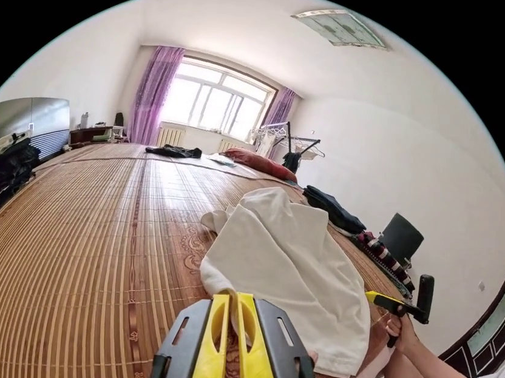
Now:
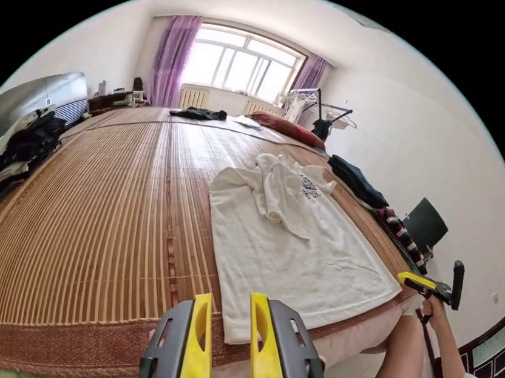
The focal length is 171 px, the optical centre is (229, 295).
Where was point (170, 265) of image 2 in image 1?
[132, 343]
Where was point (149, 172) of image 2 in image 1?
[115, 215]
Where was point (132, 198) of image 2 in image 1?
[90, 247]
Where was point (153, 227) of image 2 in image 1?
[111, 288]
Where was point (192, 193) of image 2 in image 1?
[162, 239]
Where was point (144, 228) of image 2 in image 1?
[101, 289]
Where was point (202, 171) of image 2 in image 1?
[174, 212]
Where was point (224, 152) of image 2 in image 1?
[198, 190]
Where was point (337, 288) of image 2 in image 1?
[338, 338]
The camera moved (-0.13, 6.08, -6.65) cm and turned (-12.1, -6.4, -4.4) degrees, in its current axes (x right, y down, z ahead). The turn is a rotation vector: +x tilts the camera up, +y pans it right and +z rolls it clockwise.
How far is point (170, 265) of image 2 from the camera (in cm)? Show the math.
Match in image 1: (132, 343)
Lens distortion: too large to triangulate
Depth by eye ≈ 27.5 cm
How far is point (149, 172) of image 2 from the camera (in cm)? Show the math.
Match in image 1: (115, 215)
Lens distortion: too large to triangulate
Depth by eye ≈ 39.1 cm
